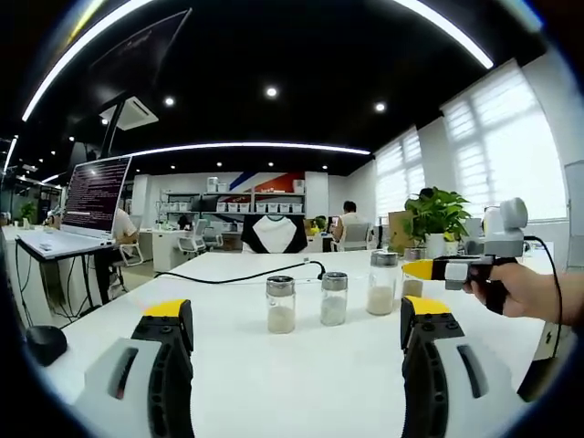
Depth to the spot at <151, 270>, please. In feet, please. Leave out the unit.
8.5
Depth to the spot at <148, 265>, please. In feet, please. Leave out the unit.
9.2
Depth to the spot at <286, 333>, please. In feet, please. Leave out the unit.
0.9
Depth to the spot at <203, 217>, please. In feet, please. Leave out the unit.
11.6
Depth to the spot at <250, 374>, please. In feet, please. Leave out the unit.
0.5
Depth to the spot at <384, 79>, please. In feet, please. Leave out the unit.
6.4
I'd like to know the distance between the spot at <286, 333> and the spot at <148, 265>. In feet, please. Leave out the unit.
13.0
Depth of the spot at <138, 206> from the viewer (feet)? Leave out the unit.
13.9
